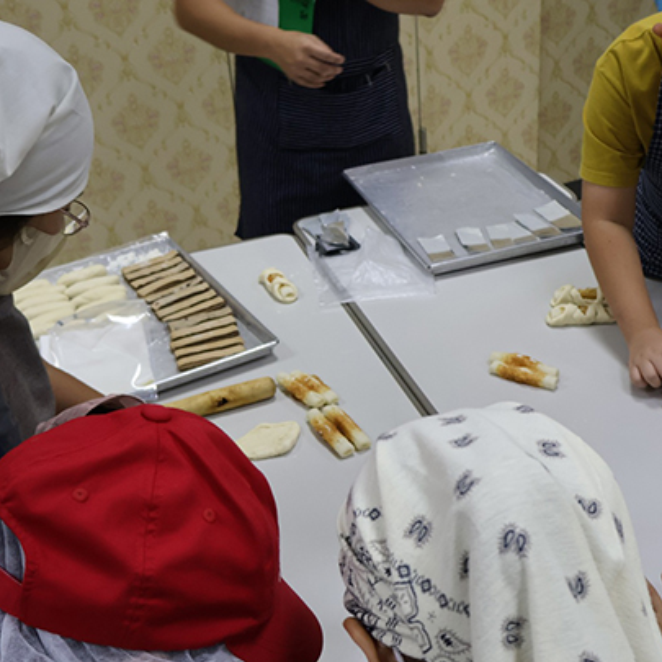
[request] What's the 3D distance the white head covering at <525, 623> to the red baseball cap at <143, 540>?
A) 0.148 metres
B) 0.274 metres
[reply] B
[request] What's the 3D distance the metal baking tray at <159, 331> to the point at <442, 545>?
A) 1.808 metres
B) 0.977 metres
[reply] B
[request] What's the 3D distance the point at <415, 566> to the point at <146, 298>?
A) 1.041 metres
B) 1.808 metres
[reply] A
[request] How far into the scene is the metal baking tray at <159, 331>, counting from the camera?
A) 1.634 metres
B) 0.831 metres
[reply] A
[request] Report the depth value at the point at <146, 298>.
A) 1.697 metres
B) 0.996 metres
[reply] A
[request] Distance of the white head covering at <525, 623> from the lens?
A) 0.382 metres
B) 0.705 metres
[reply] B
